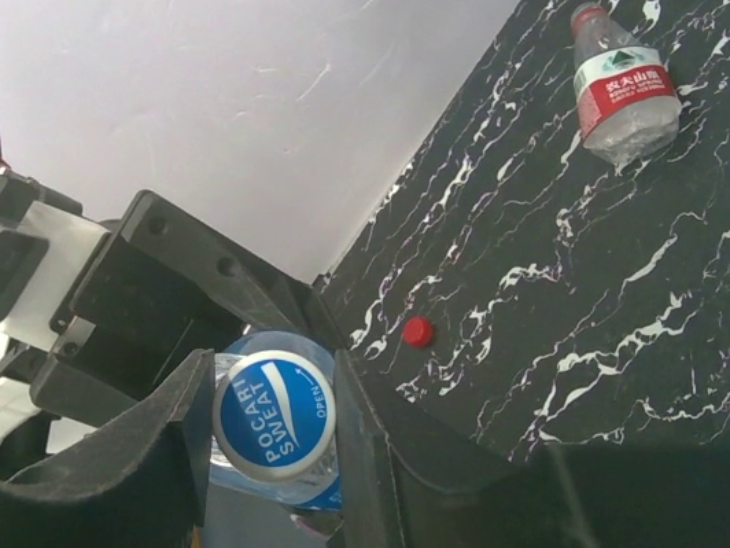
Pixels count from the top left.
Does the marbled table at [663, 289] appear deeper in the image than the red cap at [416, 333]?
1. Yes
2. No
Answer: 2
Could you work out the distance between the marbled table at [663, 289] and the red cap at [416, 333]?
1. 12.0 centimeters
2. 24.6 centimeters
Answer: 2
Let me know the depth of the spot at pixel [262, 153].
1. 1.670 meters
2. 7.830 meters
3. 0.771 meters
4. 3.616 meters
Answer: 3
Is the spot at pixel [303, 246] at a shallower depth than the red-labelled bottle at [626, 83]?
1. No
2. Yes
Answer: 1
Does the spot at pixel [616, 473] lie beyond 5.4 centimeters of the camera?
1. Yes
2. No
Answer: 2
